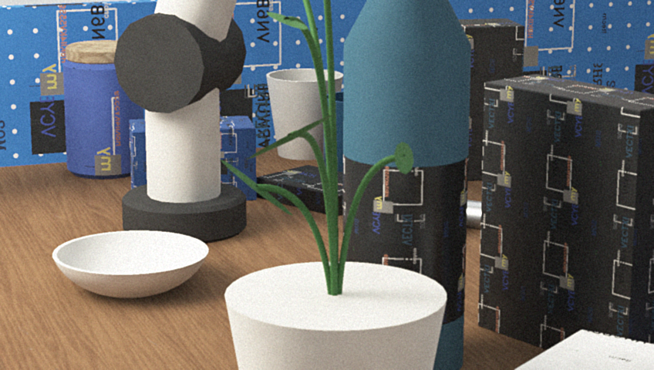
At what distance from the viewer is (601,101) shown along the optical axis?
1064 millimetres

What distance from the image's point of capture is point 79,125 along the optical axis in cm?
163.5

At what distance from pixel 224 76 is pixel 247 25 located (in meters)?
0.446

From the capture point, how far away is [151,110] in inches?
54.50

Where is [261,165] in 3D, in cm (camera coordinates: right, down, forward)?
(-7.3, -2.2, 171.8)

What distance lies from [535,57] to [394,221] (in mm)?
997

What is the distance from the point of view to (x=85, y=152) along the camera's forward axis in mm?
1640

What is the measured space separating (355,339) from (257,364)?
0.063m

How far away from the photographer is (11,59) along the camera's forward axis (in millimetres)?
1757

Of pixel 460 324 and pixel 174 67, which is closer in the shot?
pixel 460 324

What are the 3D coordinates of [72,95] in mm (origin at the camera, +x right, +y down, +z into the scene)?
(-272, -95, 1633)

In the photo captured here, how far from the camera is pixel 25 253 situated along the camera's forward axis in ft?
4.514

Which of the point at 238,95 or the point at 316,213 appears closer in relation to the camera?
the point at 316,213

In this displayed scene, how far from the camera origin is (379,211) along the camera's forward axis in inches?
41.02

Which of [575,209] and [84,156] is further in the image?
[84,156]

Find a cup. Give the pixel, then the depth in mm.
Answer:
[298, 109], 1722 mm

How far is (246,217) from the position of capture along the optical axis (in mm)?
1452

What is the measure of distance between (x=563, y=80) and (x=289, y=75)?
0.682m
